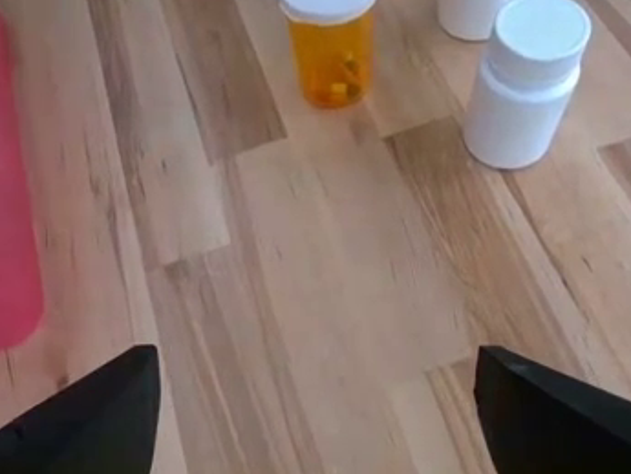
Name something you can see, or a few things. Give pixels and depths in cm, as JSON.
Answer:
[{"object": "basket", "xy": [4, 156], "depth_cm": 28.6}]

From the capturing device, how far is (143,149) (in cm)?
31.4

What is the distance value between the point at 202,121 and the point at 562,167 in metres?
0.182

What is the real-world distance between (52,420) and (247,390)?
18.2cm

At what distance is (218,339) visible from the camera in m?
0.259

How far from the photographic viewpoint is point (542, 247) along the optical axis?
0.888 feet

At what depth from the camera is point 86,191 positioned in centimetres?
30.3

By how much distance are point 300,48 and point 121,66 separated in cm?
12.3

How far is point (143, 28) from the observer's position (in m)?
0.358

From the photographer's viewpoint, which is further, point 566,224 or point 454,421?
point 566,224

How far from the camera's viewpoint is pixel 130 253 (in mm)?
284

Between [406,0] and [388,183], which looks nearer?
[388,183]

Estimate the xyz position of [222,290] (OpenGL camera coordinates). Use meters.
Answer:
(-0.044, -0.025, -0.271)

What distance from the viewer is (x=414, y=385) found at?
0.802 ft

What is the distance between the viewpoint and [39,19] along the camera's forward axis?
1.216 ft

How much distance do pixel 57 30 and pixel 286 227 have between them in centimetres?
20.9

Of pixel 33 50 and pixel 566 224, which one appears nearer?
pixel 566 224

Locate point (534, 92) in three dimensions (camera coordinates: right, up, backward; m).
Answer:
(0.087, 0.057, -0.246)
